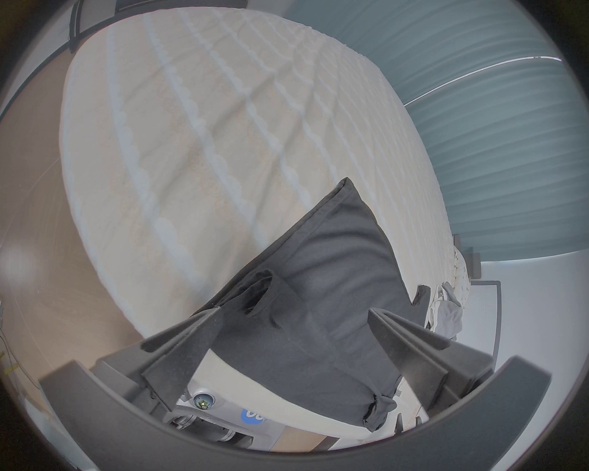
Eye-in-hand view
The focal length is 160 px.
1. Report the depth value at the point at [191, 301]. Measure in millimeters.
124 mm.
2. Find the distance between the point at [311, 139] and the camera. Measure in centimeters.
22.2 cm.
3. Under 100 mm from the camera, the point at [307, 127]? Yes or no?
No.
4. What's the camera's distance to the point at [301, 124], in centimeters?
21.5 cm.
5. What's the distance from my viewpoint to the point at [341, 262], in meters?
0.217 m.
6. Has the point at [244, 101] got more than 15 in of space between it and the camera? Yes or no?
No.
